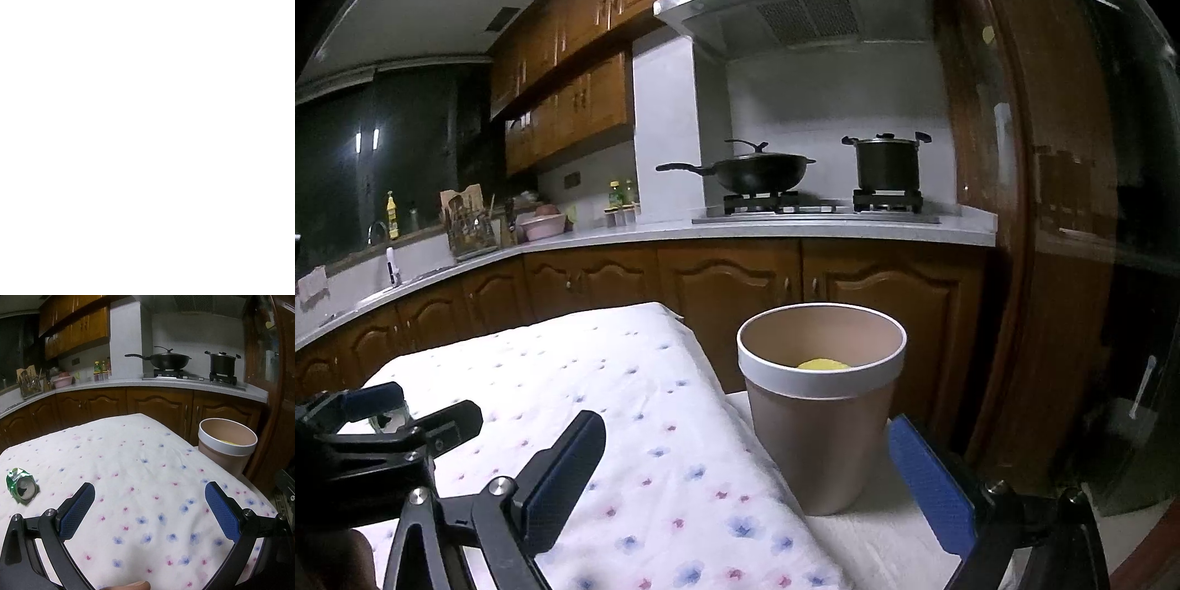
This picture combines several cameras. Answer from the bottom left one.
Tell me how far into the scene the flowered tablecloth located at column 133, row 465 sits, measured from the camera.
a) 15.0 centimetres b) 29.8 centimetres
b) 29.8 centimetres
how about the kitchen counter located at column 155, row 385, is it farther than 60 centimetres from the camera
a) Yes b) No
a) Yes
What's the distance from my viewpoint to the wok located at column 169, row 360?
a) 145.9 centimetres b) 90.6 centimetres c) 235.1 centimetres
b) 90.6 centimetres
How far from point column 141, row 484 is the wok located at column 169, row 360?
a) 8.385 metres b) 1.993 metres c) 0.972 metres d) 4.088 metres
c) 0.972 metres
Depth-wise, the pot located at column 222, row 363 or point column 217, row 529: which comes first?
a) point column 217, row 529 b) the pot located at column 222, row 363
a) point column 217, row 529
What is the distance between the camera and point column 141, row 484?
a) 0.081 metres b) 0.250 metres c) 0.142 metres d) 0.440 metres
b) 0.250 metres
